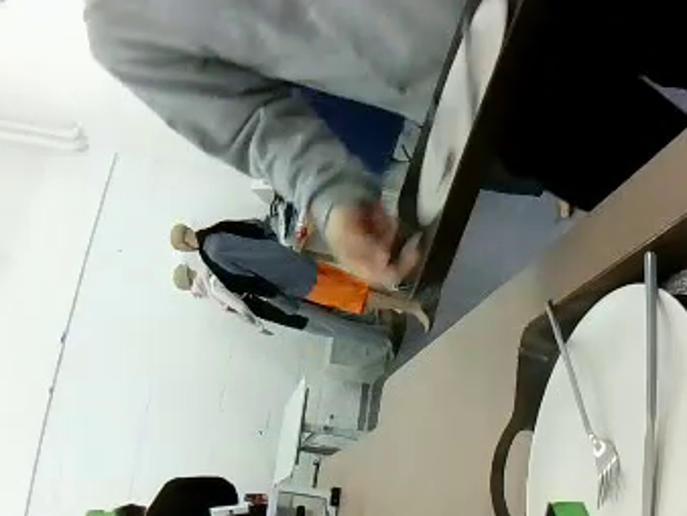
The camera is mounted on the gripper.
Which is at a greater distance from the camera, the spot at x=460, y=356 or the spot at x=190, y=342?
The spot at x=190, y=342 is deeper.
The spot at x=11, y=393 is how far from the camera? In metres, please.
That's 4.51 m.
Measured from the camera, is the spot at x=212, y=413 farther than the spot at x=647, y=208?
Yes.
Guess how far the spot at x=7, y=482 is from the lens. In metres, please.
4.32 m, roughly.
